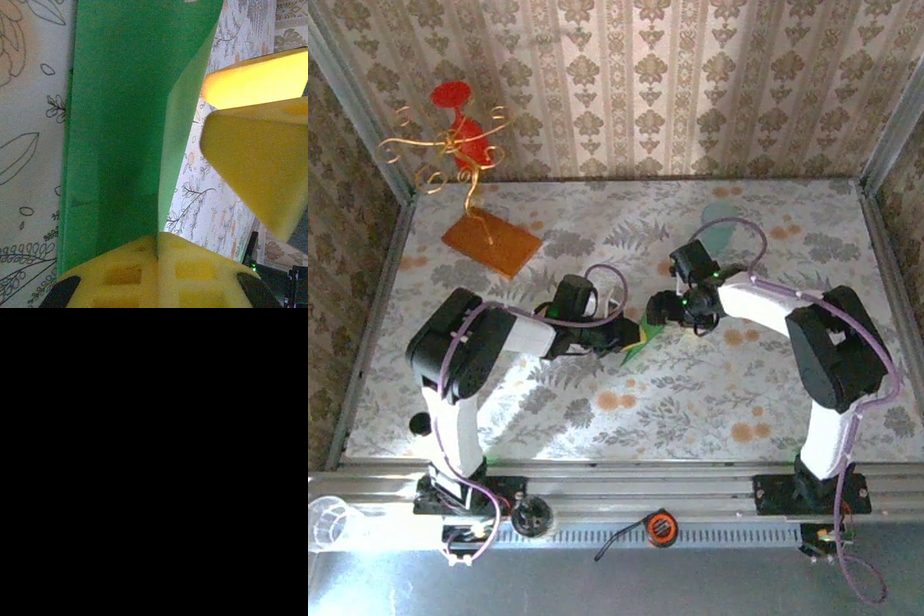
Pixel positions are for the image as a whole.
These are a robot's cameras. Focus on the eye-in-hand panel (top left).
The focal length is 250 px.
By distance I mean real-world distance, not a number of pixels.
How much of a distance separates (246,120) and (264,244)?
0.739 metres

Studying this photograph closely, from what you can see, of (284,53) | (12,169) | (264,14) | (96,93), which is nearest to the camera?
(12,169)

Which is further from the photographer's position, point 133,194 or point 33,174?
point 133,194

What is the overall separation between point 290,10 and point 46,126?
2.056 ft

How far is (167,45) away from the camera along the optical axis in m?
0.105

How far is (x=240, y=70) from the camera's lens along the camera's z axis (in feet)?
0.462

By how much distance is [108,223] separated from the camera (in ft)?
0.315

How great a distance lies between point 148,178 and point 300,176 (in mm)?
58

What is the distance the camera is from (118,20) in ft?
0.294

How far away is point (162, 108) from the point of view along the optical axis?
10.5cm

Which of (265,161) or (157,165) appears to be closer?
(265,161)

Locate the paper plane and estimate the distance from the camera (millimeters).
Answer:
[120, 128], 96 millimeters

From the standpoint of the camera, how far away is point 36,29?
67 mm

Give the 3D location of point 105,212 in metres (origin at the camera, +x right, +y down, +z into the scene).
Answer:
(-0.018, 0.022, 0.095)

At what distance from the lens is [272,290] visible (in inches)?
14.99

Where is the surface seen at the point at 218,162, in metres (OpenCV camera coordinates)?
(0.021, 0.003, 0.080)

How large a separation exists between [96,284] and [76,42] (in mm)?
70

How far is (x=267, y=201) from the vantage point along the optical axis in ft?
0.224
